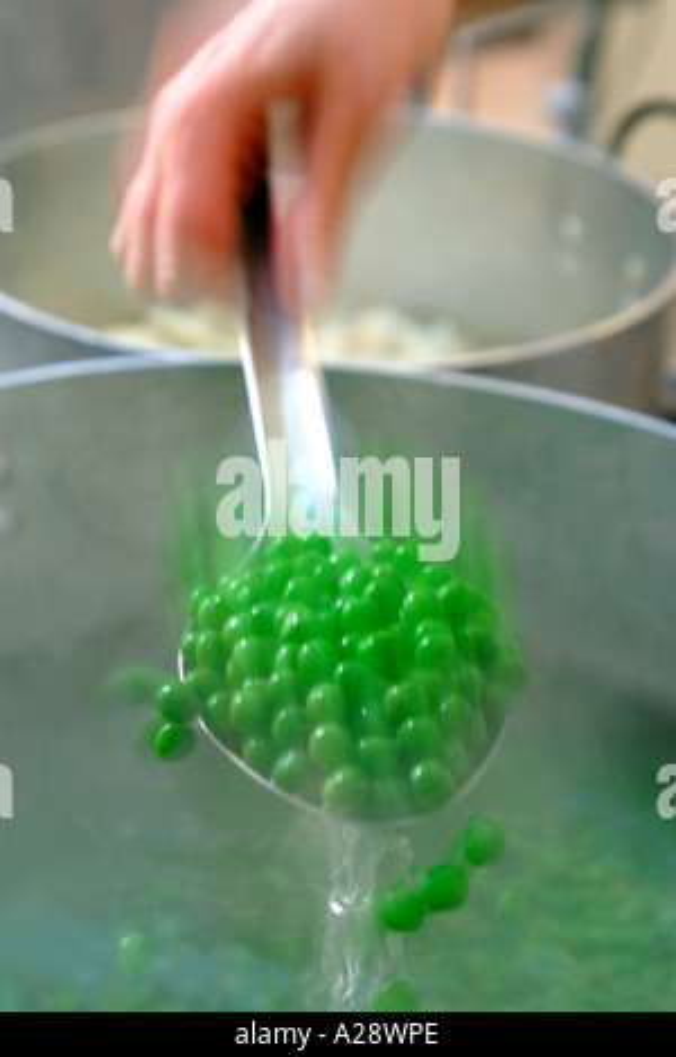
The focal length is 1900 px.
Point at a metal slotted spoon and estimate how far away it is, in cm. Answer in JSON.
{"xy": [291, 424], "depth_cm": 53.4}
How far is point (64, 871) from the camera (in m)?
0.55
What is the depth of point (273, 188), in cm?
55.9
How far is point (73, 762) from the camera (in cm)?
58.3
